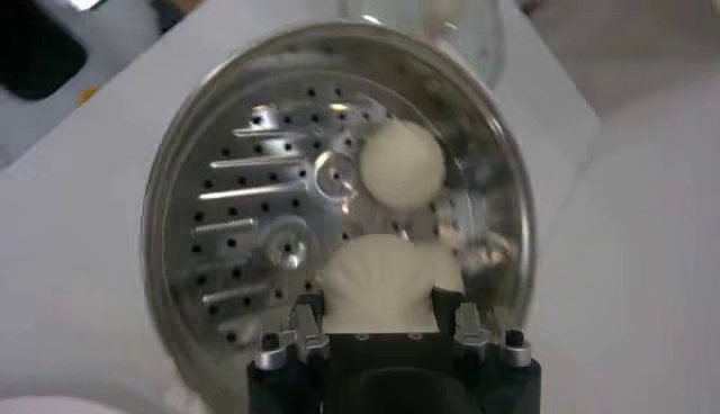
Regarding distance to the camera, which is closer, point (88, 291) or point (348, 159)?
point (348, 159)

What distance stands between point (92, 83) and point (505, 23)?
0.840m

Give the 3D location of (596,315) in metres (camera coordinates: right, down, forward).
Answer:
(0.312, 0.136, 0.490)

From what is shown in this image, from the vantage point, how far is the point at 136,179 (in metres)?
0.389

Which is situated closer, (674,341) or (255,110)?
(255,110)

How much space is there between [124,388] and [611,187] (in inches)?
28.65

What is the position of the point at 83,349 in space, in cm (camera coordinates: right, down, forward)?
(-27.3, 13.2, 35.8)

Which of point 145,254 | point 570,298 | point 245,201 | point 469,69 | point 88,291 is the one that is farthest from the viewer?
point 469,69

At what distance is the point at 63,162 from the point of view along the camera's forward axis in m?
0.363

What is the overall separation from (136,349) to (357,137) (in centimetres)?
31.1

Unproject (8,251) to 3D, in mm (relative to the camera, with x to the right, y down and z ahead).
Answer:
(-329, 35, 340)

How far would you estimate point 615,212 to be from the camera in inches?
22.47

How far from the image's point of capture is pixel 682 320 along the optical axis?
412mm

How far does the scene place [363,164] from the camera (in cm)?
32.0

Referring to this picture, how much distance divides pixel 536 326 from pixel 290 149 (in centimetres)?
45.8

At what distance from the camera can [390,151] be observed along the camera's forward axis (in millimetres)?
306

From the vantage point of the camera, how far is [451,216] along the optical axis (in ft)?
1.205

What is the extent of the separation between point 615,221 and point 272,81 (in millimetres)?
542

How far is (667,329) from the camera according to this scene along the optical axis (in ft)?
1.368

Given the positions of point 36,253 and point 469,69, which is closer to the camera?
point 36,253

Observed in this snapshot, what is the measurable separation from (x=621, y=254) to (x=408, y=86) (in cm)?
41.0

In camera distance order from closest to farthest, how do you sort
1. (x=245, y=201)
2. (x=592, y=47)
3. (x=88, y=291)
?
(x=245, y=201), (x=88, y=291), (x=592, y=47)

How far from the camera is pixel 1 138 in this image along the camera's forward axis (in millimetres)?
726
